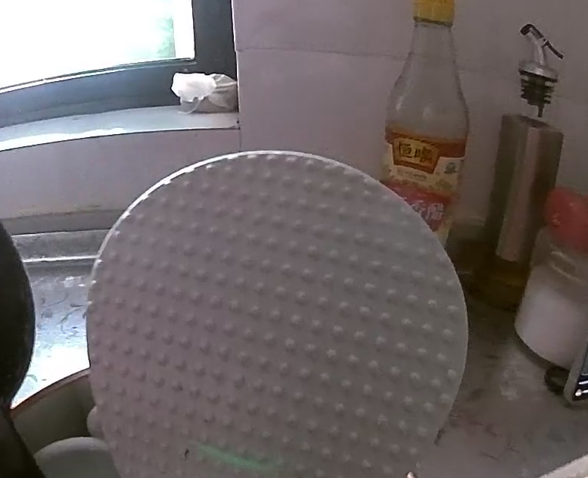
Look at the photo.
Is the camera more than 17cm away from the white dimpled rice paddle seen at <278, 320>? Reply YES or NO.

NO

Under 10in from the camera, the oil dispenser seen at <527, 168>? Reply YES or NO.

NO

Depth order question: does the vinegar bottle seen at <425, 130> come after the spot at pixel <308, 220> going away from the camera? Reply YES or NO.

YES

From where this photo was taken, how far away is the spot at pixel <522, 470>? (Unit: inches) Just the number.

9.5

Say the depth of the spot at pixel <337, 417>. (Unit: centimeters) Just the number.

7.6

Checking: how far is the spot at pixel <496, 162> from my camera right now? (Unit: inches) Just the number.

15.3

